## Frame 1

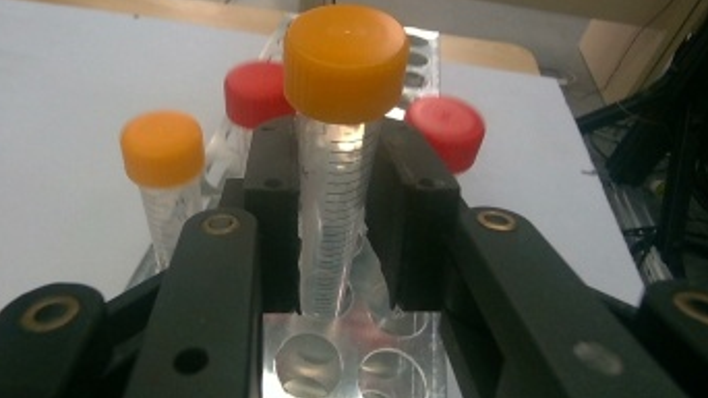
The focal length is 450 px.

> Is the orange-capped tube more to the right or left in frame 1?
Left
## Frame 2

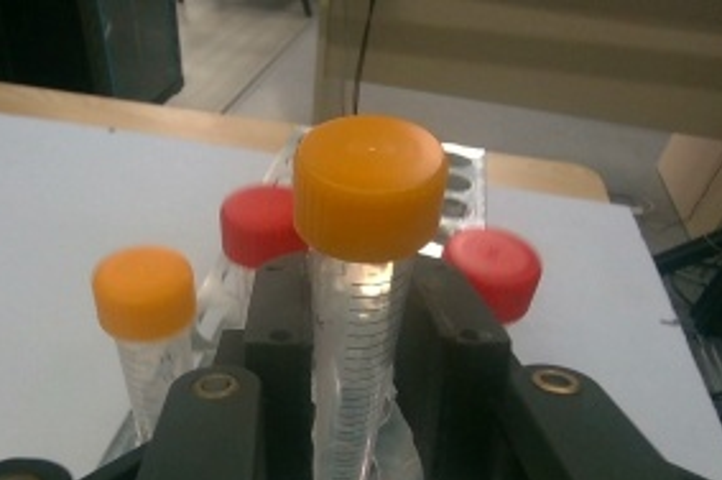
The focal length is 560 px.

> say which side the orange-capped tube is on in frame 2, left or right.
Left
